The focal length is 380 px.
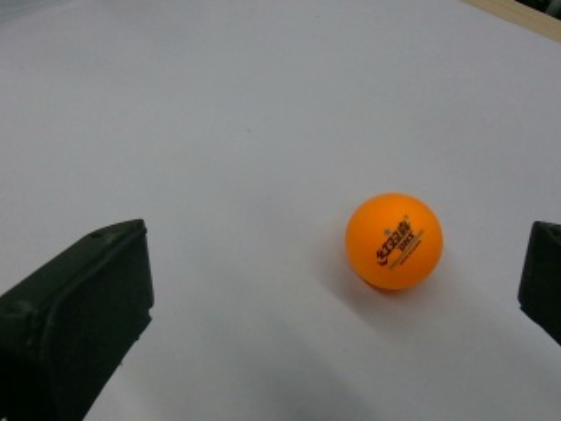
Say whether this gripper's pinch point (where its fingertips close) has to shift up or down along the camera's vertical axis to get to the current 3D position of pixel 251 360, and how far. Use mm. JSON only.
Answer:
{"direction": "down", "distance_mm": 50}

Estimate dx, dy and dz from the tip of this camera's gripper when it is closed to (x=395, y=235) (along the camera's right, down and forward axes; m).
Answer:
(0.027, 0.001, 0.027)

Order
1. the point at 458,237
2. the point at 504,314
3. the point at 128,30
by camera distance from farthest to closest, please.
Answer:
the point at 128,30 → the point at 458,237 → the point at 504,314

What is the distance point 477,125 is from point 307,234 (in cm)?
13.5

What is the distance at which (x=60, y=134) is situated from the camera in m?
0.211

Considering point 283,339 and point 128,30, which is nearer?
point 283,339

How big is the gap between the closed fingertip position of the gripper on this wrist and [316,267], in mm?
62

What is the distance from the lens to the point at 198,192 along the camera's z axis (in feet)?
0.633

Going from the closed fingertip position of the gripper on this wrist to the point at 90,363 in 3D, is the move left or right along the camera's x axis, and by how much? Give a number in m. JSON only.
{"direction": "left", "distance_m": 0.044}

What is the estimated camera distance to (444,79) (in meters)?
0.251

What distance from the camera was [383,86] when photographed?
0.245 metres

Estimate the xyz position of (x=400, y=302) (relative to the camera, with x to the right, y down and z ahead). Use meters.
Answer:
(0.052, 0.040, 0.162)

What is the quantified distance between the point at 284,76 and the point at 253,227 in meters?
0.116

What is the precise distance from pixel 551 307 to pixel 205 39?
0.841 feet

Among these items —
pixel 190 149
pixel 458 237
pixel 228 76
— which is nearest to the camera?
pixel 458 237

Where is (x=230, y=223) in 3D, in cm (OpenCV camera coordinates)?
(-2.3, 0.6, 18.3)

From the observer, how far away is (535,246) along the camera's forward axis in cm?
8.5

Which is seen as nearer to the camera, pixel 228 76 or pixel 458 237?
pixel 458 237

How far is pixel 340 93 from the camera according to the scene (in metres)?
0.239

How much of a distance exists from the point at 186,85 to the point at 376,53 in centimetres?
13.2

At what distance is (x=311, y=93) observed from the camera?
23.8 cm

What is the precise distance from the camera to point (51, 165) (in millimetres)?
199

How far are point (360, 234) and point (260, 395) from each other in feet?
0.234

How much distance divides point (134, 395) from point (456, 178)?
18.4cm

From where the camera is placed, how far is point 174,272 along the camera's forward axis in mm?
168

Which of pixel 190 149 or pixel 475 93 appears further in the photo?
pixel 475 93

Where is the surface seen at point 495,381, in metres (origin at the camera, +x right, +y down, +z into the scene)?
(0.085, 0.068, 0.145)
